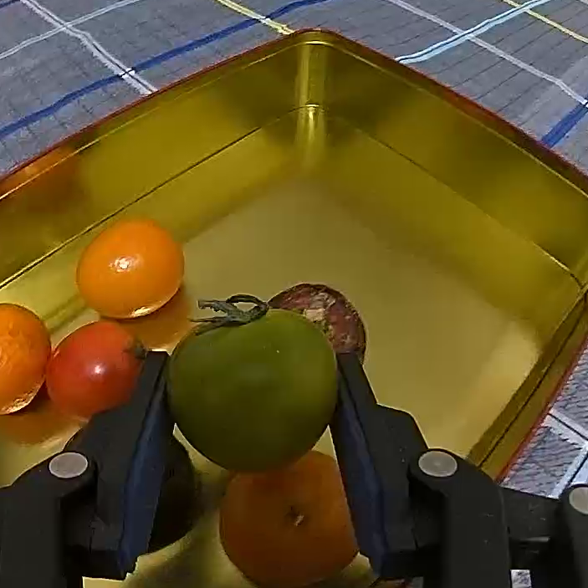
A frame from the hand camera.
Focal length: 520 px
i need the depth for the small red tomato at (x=96, y=363)
[a] 31.9 centimeters
[b] 21.7 centimeters
[c] 14.7 centimeters
=> c
5.3 centimeters of clearance, enough for the green tomato at (x=254, y=386)?
[a] No
[b] Yes
=> b
How far back from the lens is the green tomato at (x=254, y=386)?
[a] 9.5 centimeters
[b] 14.4 centimeters
[c] 6.3 centimeters
=> a
Between the green tomato at (x=254, y=386) and the small red tomato at (x=96, y=363), how far is it?
[a] 7.1 centimeters
[b] 3.1 centimeters
[c] 4.7 centimeters
=> a
